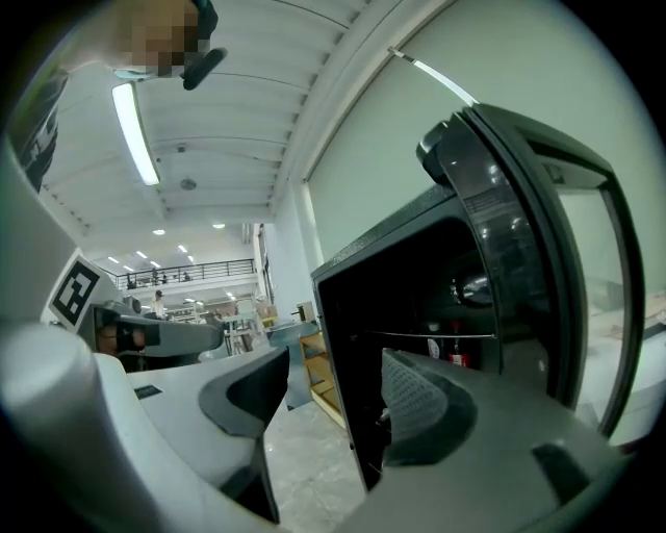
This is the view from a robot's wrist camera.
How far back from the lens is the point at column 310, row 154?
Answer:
1.64m
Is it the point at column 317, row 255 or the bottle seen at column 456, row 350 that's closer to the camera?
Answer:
the bottle seen at column 456, row 350
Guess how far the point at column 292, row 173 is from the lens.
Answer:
1.91m
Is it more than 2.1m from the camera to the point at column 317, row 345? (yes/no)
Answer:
no
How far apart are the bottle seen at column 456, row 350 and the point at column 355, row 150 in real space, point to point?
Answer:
1.50m
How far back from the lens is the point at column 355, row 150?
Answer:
1.15m
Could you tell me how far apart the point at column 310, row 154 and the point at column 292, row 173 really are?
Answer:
0.39m
